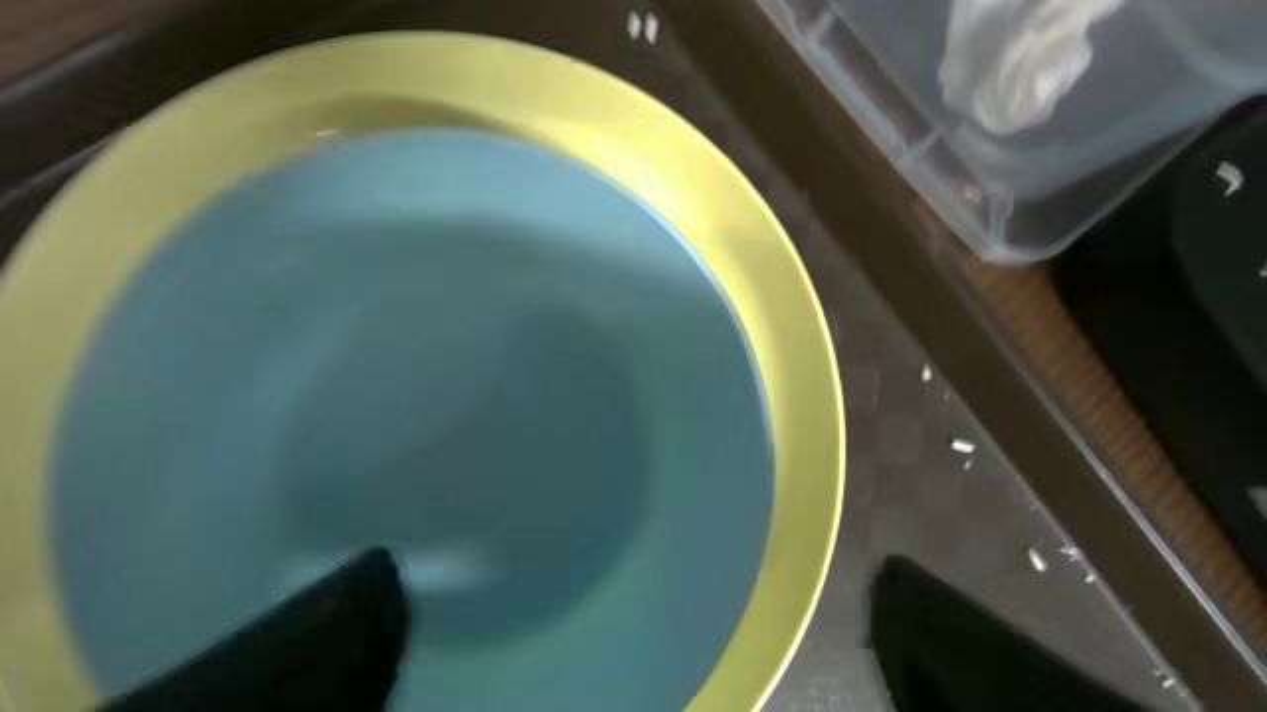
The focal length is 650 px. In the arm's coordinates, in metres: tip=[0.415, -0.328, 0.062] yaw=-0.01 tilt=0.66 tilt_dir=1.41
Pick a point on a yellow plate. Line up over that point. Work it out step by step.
Yellow plate: pixel (371, 82)
Spot straight below the gripper: (603, 544)
Offset right in the image ≈ -0.058 m
Offset up in the image ≈ 0.106 m
Image right, in the arm's axes = (cos(yaw), sin(yaw)) = (cos(-0.01), sin(-0.01)) = (1.000, -0.010)
Image up, in the arm's axes = (-sin(yaw), cos(yaw)) = (0.010, 1.000)
Move = offset right × image right + offset up × image up = -0.058 × (1.000, -0.010) + 0.106 × (0.010, 1.000) = (-0.057, 0.107) m
New position = tip + move = (0.415, -0.328) + (-0.057, 0.107) = (0.358, -0.221) m
Distance to move = √((-0.057)² + 0.107²) = 0.121 m
Lined up before moving (within 0.02 m)? 0.121 ≥ 0.02, so no
